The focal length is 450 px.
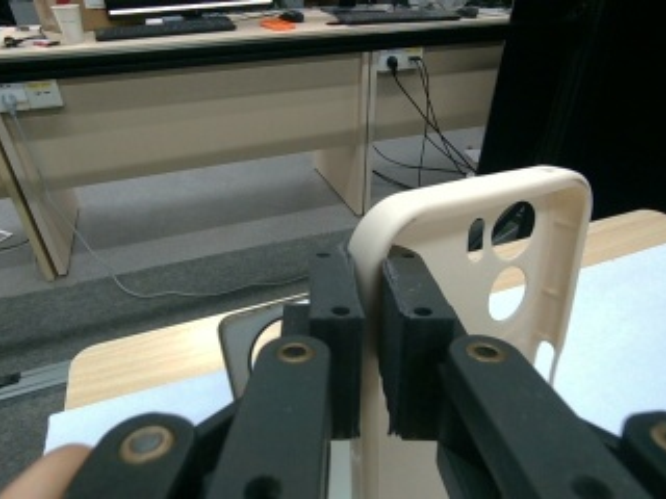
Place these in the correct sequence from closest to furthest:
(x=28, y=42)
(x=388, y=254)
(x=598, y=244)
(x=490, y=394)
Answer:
(x=490, y=394) → (x=388, y=254) → (x=598, y=244) → (x=28, y=42)

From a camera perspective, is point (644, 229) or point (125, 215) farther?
point (125, 215)

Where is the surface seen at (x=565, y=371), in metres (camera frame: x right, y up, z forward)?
(0.205, -0.108, 0.401)

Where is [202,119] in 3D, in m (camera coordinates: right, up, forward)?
(-0.446, 0.445, 1.537)

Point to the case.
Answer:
[498,250]

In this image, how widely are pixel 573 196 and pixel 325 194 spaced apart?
6.550 ft

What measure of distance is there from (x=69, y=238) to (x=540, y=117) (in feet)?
5.947

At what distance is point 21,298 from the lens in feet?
5.072

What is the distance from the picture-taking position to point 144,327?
1.423 metres

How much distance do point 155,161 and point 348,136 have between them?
71.9 centimetres

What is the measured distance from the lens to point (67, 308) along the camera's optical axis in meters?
1.499

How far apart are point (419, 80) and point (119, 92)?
1.027m

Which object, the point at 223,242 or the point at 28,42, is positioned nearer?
the point at 28,42

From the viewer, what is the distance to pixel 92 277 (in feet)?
5.384

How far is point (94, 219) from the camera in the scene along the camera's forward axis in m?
1.994

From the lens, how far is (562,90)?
135.6 centimetres

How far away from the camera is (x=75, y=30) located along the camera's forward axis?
4.482 ft

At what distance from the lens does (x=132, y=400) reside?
1.242 ft
